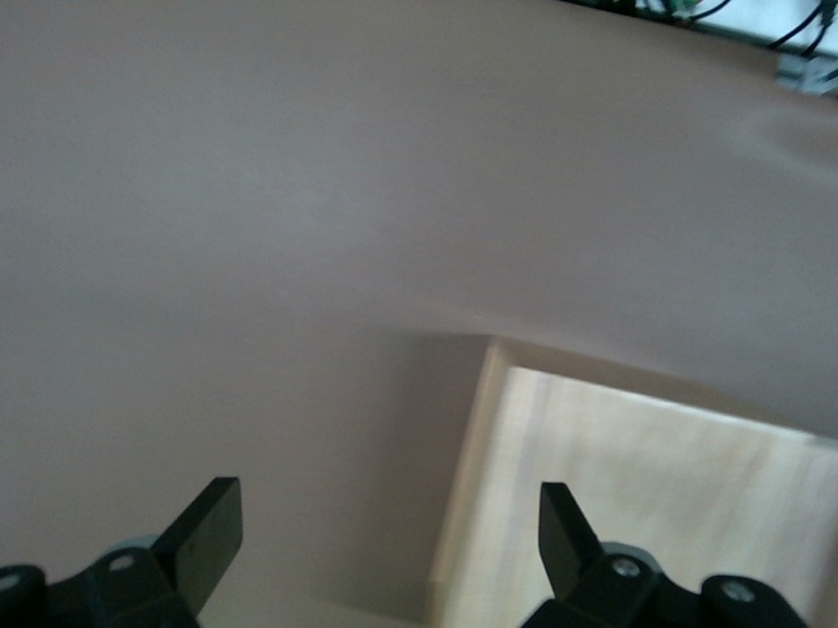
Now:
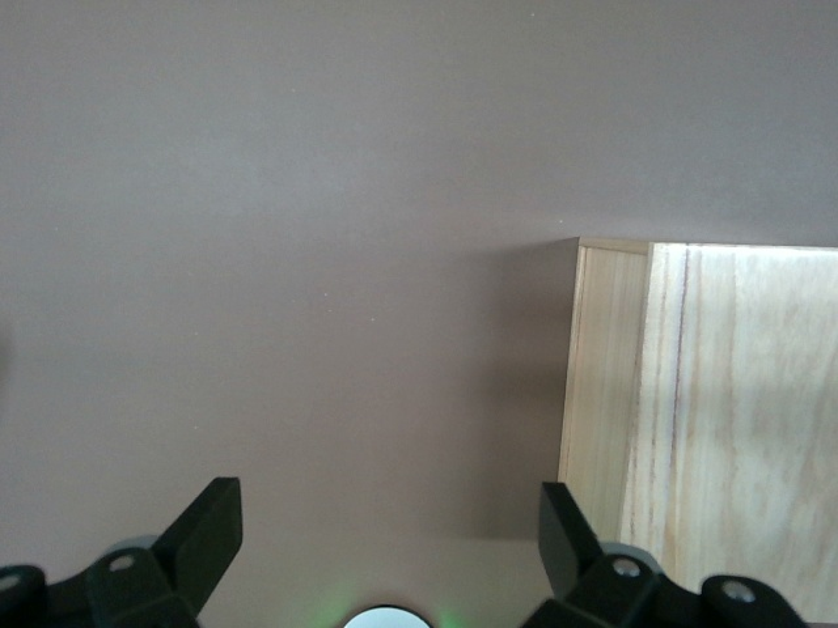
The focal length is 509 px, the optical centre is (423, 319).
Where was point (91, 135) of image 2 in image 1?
[66, 157]
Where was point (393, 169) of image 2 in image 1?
[331, 239]
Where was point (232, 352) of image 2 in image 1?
[152, 378]
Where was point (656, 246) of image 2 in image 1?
[515, 369]
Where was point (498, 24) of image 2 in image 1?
[449, 128]
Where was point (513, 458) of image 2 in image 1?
[398, 533]
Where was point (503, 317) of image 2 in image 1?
[410, 395]
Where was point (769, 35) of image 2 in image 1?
[694, 185]
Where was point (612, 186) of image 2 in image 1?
[531, 293]
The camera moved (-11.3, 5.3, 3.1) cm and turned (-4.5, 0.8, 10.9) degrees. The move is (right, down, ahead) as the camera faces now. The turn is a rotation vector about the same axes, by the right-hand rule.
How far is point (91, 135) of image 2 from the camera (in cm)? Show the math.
Match in image 1: (66, 157)
Lens distortion: small
With the camera's turn undone = (66, 157) rotated by (4.5, -0.8, -10.9) degrees = (18, 185)
Parallax in x = 18 − 91 = -73 px
Pixels from centre = 18 − 423 = -405 px
Depth = (focal length × move right − pixels from centre × move ahead) / parallax = (509 × (-11.3) − (-405) × 3.1) / (-73) = (-5751.7 − (-1255.5)) / (-73) = -4496.2 / (-73) = 61.6 cm
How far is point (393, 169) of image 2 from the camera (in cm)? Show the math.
Match in image 1: (331, 239)
Lens distortion: small
With the camera's turn undone = (331, 239) rotated by (4.5, -0.8, -10.9) degrees = (305, 217)
Parallax in x = 305 − 393 = -88 px
Pixels from centre = 305 − 423 = -118 px
Depth = (focal length × move right − pixels from centre × move ahead) / parallax = (509 × (-11.3) − (-118) × 3.1) / (-88) = (-5751.7 − (-365.8)) / (-88) = -5385.9 / (-88) = 61.2 cm
